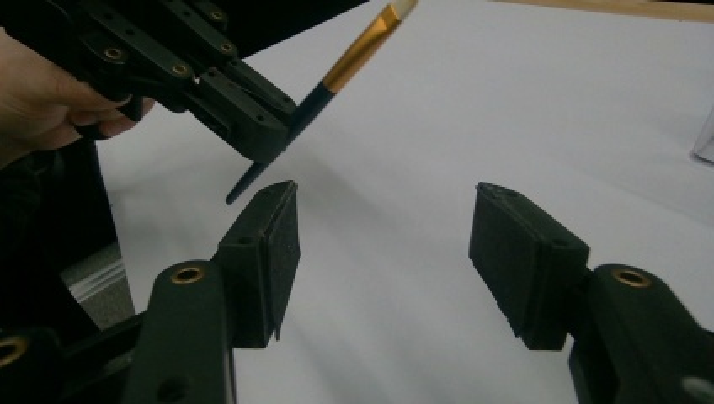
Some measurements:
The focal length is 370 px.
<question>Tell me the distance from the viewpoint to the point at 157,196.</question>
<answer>30.3 cm</answer>
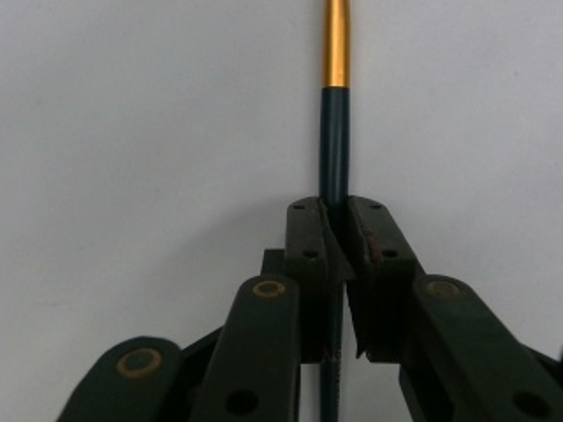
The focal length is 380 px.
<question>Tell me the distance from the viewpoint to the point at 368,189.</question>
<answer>10.5 cm</answer>
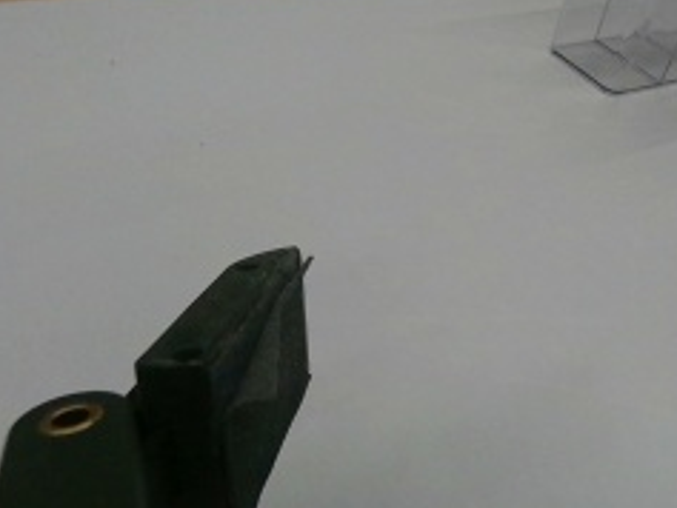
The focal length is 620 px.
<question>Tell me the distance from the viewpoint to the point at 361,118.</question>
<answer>29.8 cm</answer>
